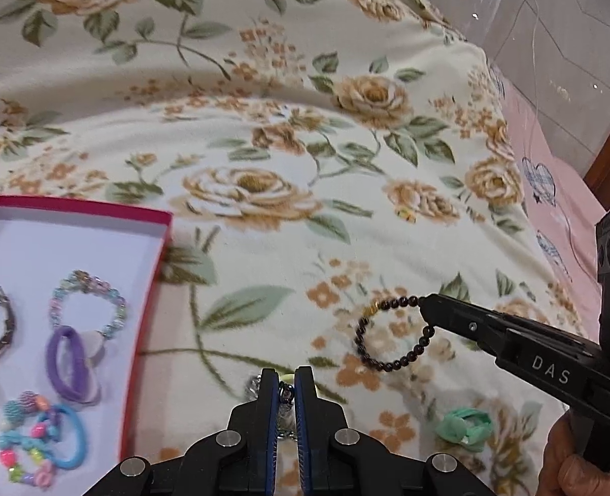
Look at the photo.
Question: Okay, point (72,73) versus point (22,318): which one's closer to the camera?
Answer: Point (22,318)

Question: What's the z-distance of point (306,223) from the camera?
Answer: Approximately 32.4 centimeters

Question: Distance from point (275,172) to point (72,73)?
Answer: Approximately 34.5 centimeters

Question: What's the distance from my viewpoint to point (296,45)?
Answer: Approximately 49.2 centimeters

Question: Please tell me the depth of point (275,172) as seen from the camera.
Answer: Approximately 38.5 centimeters

